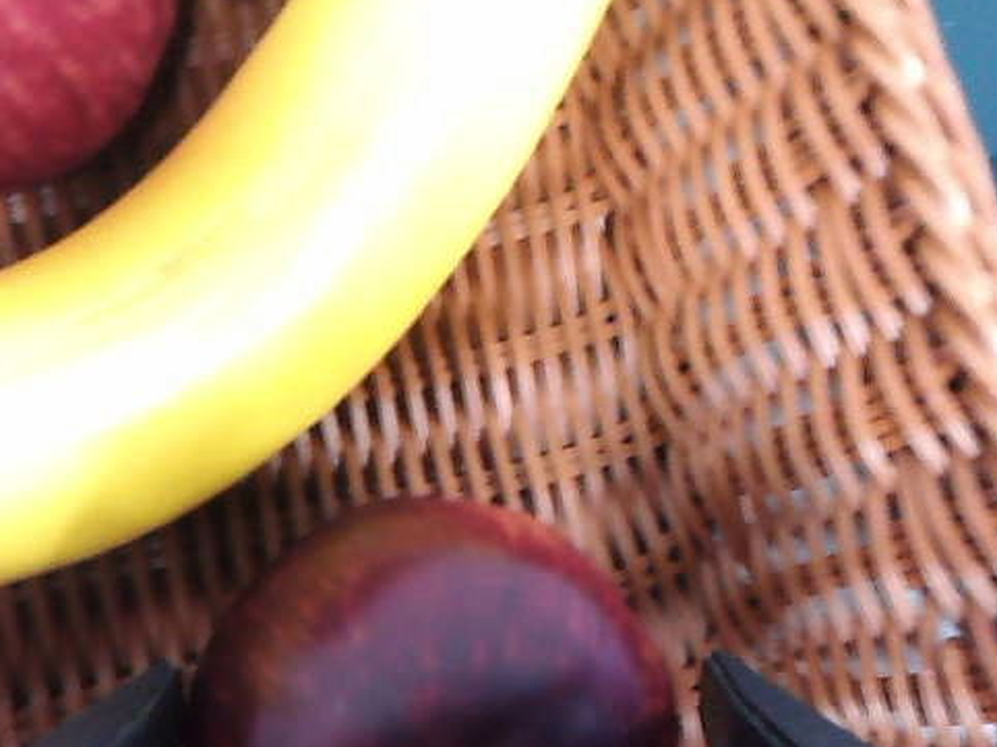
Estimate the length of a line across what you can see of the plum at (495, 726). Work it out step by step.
Physical span ≈ 5.8 cm
Opposite edges: (191, 726), (677, 726)
Span in pixels = 677 - 191 = 486 px
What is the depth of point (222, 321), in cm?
12.4
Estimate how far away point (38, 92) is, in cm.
12.4
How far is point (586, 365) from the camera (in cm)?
17.2
